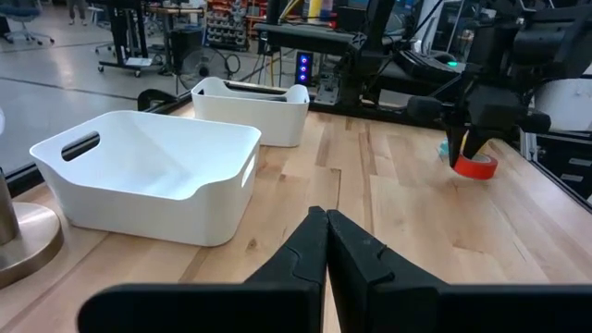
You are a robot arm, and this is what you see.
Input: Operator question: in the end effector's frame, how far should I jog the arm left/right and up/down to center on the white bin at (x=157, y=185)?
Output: Left: 18.8 centimetres, down: 9.2 centimetres.
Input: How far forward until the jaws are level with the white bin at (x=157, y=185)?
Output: 24.8 centimetres.
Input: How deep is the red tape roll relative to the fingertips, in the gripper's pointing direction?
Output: 34.5 centimetres.
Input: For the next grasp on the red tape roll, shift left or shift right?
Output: Right.
